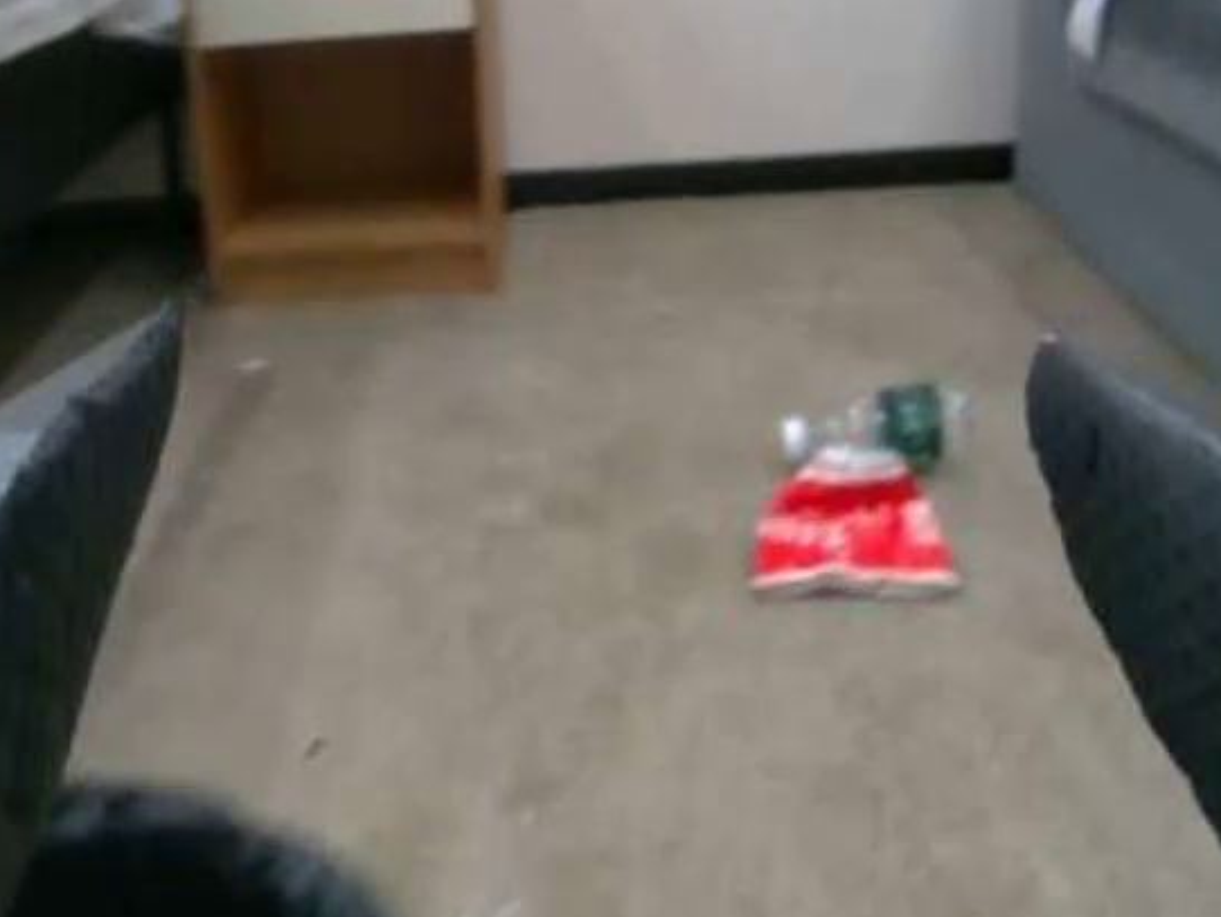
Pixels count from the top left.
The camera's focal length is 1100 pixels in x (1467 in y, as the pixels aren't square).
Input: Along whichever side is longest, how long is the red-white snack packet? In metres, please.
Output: 0.154 metres
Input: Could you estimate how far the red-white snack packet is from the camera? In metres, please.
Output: 0.964 metres
